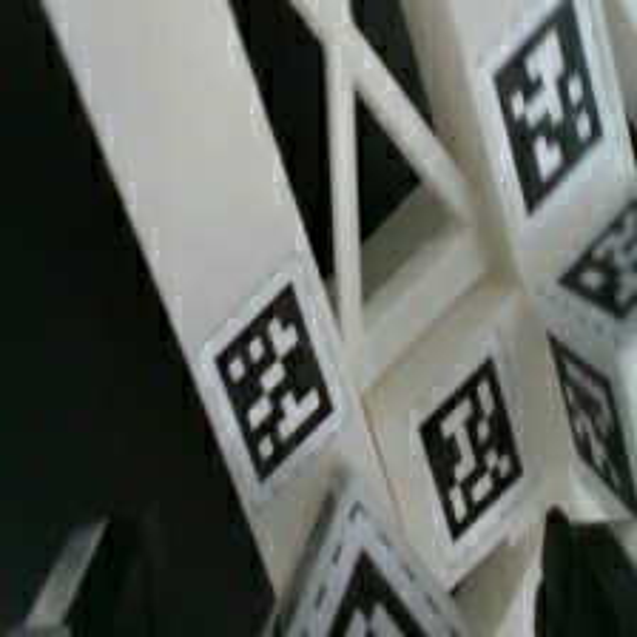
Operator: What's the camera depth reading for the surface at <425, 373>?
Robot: 4.4 inches.
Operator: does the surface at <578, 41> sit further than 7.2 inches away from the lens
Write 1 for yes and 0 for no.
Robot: 0
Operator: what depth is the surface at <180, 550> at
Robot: 8.6 inches.
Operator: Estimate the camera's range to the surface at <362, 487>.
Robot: 3.0 inches.
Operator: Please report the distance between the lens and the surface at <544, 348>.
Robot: 4.4 inches.
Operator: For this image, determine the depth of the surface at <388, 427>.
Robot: 4.3 inches.
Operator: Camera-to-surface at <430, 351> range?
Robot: 4.4 inches.
